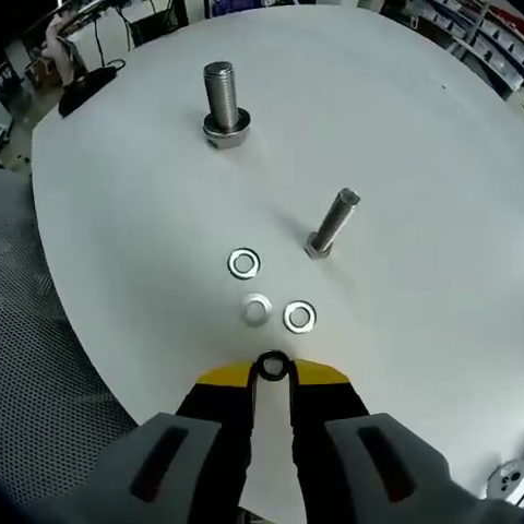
Can you estimate how wide the washer located at (x=299, y=305) actually is? Reply in plain English.
The breadth of the washer located at (x=299, y=305) is about 0.019m.
At what distance from the camera does the washer located at (x=299, y=305) appear? Reply in plain English.
The washer located at (x=299, y=305) is at a depth of 0.132m.
